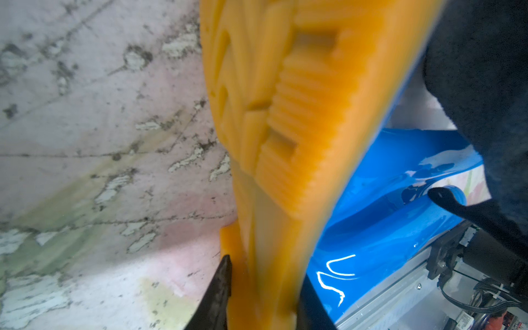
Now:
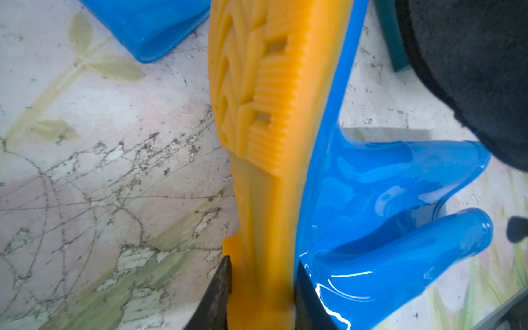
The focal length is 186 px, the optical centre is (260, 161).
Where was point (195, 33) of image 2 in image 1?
out of view
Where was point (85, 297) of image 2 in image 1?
out of view
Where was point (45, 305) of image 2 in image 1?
out of view
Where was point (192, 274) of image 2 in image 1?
[104, 251]
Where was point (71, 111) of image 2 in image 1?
out of view
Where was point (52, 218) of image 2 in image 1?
out of view
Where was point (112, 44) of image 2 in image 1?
out of view
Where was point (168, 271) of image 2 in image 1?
[62, 252]
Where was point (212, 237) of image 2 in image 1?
[129, 208]
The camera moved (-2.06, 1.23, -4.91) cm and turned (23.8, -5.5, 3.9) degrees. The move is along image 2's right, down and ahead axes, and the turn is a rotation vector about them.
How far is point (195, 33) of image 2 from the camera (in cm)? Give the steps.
In image 1: out of view, so can't triangulate
Depth ≈ 14.0 cm
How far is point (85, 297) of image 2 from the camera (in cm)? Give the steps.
In image 1: out of view, so can't triangulate
Depth ≈ 10.3 cm
